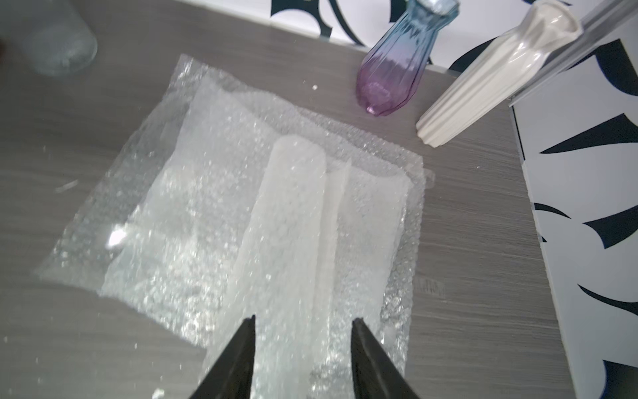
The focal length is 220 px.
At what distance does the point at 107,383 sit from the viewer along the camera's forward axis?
0.721ft

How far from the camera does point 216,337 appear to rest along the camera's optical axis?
0.238 m

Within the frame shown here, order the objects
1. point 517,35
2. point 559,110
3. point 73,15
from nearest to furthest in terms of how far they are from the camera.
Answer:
point 517,35 < point 73,15 < point 559,110

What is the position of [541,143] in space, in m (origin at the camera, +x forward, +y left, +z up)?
(0.437, -0.458, 0.106)

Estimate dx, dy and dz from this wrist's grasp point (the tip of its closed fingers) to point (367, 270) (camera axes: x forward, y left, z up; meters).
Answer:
(0.183, -0.073, -0.031)

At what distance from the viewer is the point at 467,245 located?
0.325 m

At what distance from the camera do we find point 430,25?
259 millimetres

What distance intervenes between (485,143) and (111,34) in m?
0.637

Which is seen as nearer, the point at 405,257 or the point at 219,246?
the point at 219,246

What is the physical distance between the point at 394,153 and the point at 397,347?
0.252 m

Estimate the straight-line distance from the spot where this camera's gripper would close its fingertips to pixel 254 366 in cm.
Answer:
18.9

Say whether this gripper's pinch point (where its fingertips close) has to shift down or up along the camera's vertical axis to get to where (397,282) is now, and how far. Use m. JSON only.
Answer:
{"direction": "down", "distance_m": 0.047}

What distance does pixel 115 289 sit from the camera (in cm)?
24.2

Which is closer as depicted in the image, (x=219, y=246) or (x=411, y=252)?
(x=219, y=246)

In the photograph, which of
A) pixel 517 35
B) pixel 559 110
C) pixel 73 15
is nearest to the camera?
pixel 517 35

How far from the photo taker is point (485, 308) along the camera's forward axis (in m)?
0.300

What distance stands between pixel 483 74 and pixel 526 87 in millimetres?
339

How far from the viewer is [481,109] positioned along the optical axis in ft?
0.961

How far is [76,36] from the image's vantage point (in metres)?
0.288

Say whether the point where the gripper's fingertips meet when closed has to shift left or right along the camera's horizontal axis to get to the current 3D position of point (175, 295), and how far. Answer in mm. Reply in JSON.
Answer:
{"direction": "left", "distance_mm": 145}

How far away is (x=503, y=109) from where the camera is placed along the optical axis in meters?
0.427

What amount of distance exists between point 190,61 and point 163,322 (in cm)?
34.9

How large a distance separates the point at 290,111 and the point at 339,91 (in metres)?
0.097

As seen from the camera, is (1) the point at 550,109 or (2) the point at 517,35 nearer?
(2) the point at 517,35

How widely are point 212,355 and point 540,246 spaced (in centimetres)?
48.4

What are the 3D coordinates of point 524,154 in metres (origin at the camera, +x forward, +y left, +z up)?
(0.457, -0.445, 0.089)

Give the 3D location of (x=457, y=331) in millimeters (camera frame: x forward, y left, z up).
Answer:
(284, -191, -155)
